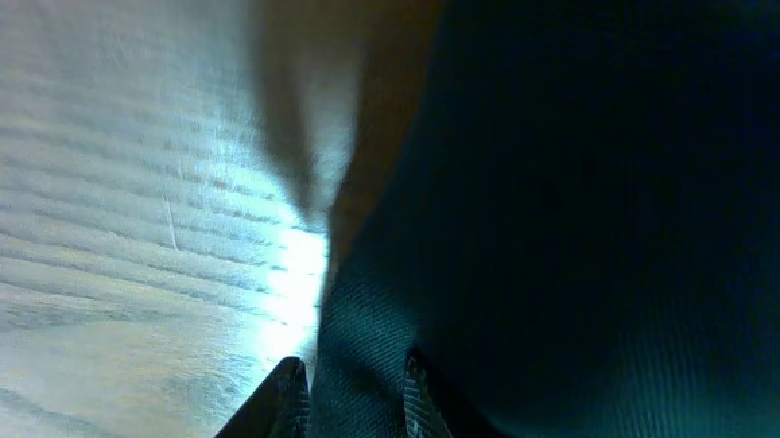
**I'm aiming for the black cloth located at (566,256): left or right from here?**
right

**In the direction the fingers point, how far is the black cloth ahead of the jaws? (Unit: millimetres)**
28

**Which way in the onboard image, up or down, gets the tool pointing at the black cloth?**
up

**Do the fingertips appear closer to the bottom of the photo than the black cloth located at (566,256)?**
yes

